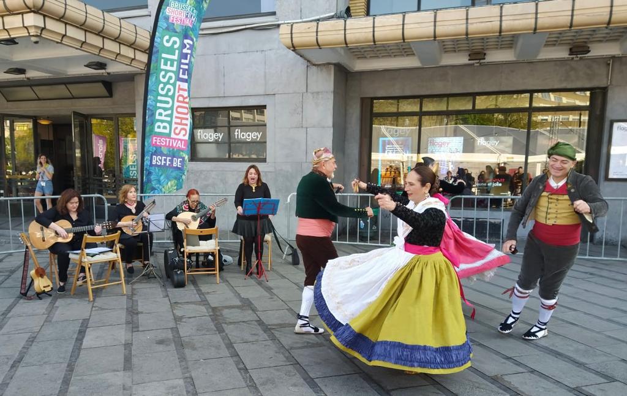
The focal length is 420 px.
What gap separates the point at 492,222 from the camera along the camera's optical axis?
8875mm

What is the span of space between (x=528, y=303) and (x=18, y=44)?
1030 cm

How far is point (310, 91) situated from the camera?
9.26 meters

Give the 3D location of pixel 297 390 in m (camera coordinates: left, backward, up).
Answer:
(0.12, -3.25, -1.48)

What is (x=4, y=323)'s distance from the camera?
4531 millimetres

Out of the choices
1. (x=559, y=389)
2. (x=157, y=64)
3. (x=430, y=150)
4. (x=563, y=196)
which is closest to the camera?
(x=559, y=389)

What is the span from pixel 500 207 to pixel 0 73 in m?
12.6

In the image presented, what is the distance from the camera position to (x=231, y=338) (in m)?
4.21

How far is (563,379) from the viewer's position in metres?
3.45

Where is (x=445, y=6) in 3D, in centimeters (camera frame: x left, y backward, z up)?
(-277, -887, 402)

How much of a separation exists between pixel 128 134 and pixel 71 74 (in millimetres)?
2280

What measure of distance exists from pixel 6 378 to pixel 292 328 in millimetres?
2498

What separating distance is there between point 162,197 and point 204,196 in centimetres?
138

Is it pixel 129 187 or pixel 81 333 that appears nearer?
pixel 81 333

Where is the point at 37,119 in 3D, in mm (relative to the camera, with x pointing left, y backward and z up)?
(8762, -13367, 2494)

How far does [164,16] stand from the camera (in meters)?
7.53

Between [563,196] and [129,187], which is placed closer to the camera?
[563,196]

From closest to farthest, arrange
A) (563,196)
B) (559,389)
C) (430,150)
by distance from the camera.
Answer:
(559,389) → (563,196) → (430,150)

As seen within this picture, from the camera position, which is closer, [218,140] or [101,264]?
[101,264]

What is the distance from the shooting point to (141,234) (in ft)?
21.6

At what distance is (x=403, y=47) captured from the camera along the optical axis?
843 cm

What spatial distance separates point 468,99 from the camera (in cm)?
951

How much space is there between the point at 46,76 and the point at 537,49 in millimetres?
11391
